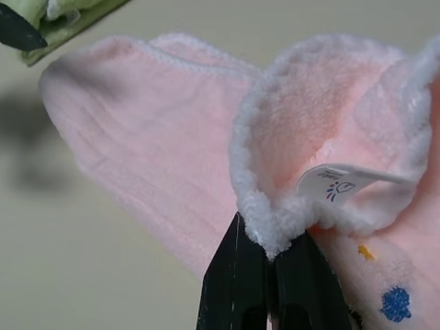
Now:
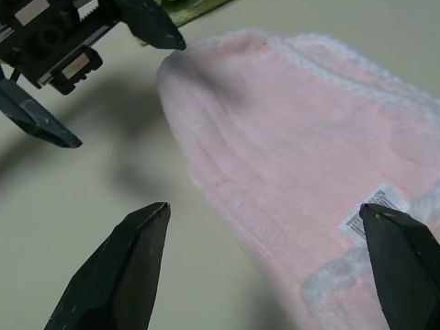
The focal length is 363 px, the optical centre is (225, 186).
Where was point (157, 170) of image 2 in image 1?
[53, 166]
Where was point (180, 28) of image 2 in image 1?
[63, 45]
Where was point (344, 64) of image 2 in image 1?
[195, 53]
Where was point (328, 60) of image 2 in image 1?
[183, 52]
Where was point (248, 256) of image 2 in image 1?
[129, 211]
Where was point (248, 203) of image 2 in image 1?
[126, 173]
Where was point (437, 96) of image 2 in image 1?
[260, 65]
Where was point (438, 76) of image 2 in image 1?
[261, 51]
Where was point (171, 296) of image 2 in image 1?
[73, 257]
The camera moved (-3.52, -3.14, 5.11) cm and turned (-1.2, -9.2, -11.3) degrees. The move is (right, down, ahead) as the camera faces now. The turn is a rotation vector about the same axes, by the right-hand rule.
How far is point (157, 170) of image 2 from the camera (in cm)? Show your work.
Same point in image 1: (53, 166)
Lens distortion: small
With the camera's turn undone = (53, 166) rotated by (1.2, 9.2, 11.3) degrees = (127, 134)
Parallax in y = 134 - 170 = -36 px
Pixels from centre = 134 - 186 = -52 px
Depth = (focal length * move down - pixels from centre * move ahead) / parallax = (363 * (-3.14) - (-52) * 5.11) / (-36) = (-1139.82 - (-265.72)) / (-36) = -874.1 / (-36) = 24.3 cm
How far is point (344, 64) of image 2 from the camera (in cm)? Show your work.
Same point in image 1: (195, 53)
Lens distortion: small
With the camera's turn undone = (195, 53) rotated by (1.2, 9.2, 11.3) degrees = (281, 46)
Parallax in x = 281 - 344 = -63 px
Pixels from centre = 281 - 225 = 56 px
Depth = (focal length * move right - pixels from centre * move ahead) / parallax = (363 * (-3.52) - 56 * 5.11) / (-63) = (-1277.76 - 286.16) / (-63) = -1563.92 / (-63) = 24.8 cm
